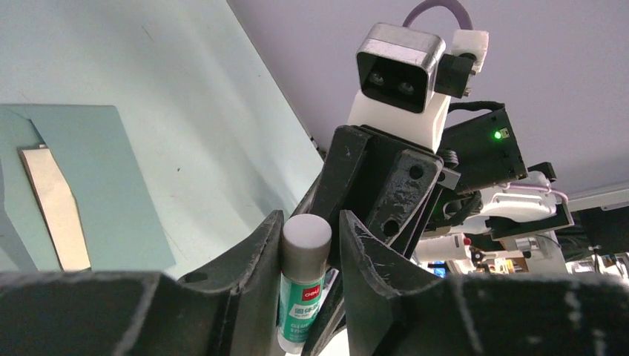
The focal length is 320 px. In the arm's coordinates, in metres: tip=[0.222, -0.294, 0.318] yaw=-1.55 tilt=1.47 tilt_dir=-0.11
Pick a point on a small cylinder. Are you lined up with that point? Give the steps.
Small cylinder: at (306, 236)
Spot straight below the gripper: (69, 296)
Offset right in the picture ~ -0.017 m (measured in the arm's xy plane; from this camera angle, the point appears right of the landing spot)
Offset up in the picture ~ -0.016 m (measured in the arm's xy plane; from this camera angle, the point appears above the landing spot)
Picture right, in the arm's axes = (cos(yaw), sin(yaw)) = (cos(-1.55), sin(-1.55)) = (0.021, -1.000)
Picture up, in the arm's axes = (-sin(yaw), cos(yaw)) = (1.000, 0.021)
Move = offset right * picture right + offset up * picture up = -0.017 * (0.021, -1.000) + (-0.016) * (1.000, 0.021) = (-0.016, 0.017) m
Goal = tip + move = (0.222, -0.294) + (-0.016, 0.017) = (0.206, -0.277) m
Distance to move = sqrt((-0.016)**2 + 0.017**2) = 0.023 m
Lined up (within 0.02 m)? 0.023 >= 0.02, so no
